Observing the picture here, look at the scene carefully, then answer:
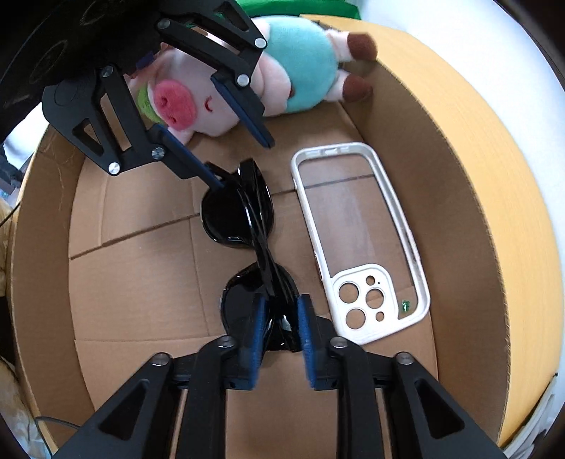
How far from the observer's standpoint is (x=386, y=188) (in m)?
0.164

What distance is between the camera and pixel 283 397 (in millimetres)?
131

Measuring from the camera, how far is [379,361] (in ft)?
0.227

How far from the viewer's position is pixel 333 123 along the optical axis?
0.191 m

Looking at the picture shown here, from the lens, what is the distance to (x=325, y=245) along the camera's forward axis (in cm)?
15.5

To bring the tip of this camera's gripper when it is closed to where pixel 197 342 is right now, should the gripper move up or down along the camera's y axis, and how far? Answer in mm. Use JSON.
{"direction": "down", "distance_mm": 39}

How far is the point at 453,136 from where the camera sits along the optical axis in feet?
0.310

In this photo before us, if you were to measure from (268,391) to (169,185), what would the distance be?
0.194m

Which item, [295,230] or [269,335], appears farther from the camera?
[295,230]

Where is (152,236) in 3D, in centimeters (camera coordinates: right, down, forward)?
(-11.3, -0.6, 16.8)

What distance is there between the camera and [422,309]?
0.449 ft

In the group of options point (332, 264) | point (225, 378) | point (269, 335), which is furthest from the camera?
point (332, 264)

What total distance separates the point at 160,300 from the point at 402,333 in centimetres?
19.4

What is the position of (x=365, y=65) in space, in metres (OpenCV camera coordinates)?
(0.074, -0.154, 0.130)

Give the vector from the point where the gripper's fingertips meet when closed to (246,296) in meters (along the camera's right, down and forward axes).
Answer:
(-0.022, -0.003, 0.001)

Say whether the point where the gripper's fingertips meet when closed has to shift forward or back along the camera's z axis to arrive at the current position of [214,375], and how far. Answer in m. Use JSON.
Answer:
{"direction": "back", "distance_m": 0.071}

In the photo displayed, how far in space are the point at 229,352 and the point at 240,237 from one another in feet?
0.283

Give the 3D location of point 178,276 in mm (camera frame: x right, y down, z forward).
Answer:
(-81, 27, 158)

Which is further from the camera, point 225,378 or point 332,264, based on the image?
point 332,264

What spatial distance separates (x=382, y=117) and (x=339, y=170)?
0.208ft

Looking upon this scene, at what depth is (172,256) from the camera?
0.534 feet

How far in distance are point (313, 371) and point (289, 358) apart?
0.081 meters

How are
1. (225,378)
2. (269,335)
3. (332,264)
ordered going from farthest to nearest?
(332,264), (269,335), (225,378)

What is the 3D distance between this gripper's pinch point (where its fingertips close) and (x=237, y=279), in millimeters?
32

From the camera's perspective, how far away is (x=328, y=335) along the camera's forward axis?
8.4 cm

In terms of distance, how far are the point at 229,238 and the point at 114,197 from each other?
15.4cm

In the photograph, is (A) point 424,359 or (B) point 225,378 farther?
(A) point 424,359
